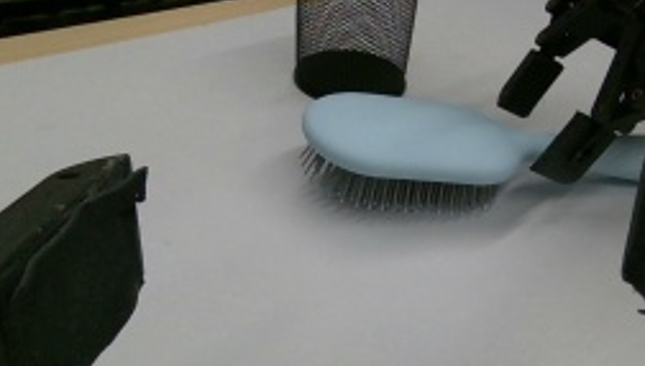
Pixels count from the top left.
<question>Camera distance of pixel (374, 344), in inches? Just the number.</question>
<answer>9</answer>
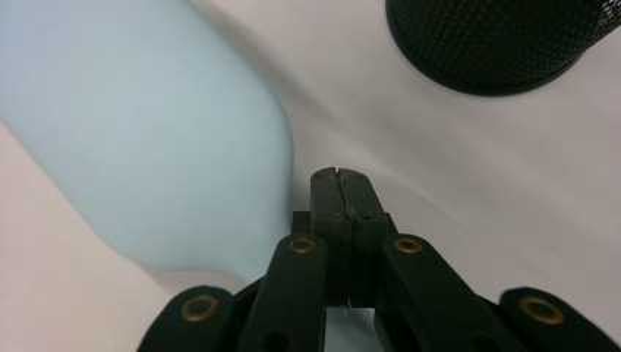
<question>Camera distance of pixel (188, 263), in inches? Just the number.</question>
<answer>3</answer>
